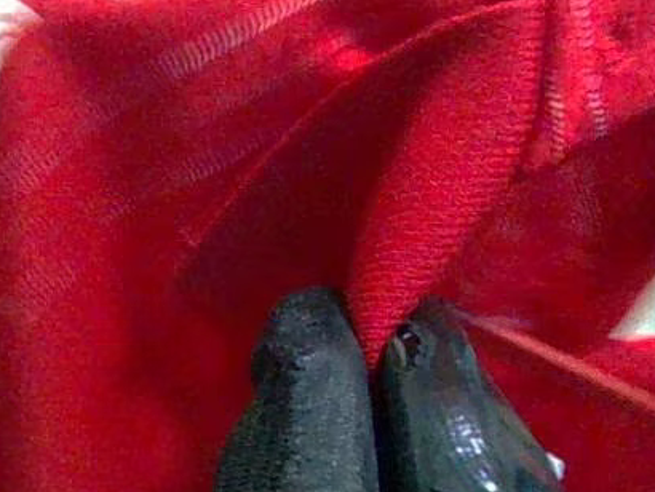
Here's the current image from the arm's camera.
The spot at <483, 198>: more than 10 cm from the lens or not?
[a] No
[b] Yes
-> a
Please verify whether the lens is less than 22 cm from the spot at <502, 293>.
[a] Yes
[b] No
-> a
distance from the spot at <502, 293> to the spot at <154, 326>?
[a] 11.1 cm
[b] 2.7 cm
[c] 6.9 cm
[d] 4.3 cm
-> c
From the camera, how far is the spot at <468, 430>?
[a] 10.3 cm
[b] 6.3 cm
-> b
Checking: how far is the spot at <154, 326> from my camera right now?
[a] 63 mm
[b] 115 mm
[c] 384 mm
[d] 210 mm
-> b
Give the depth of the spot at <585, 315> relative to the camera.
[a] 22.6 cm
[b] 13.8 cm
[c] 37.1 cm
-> b
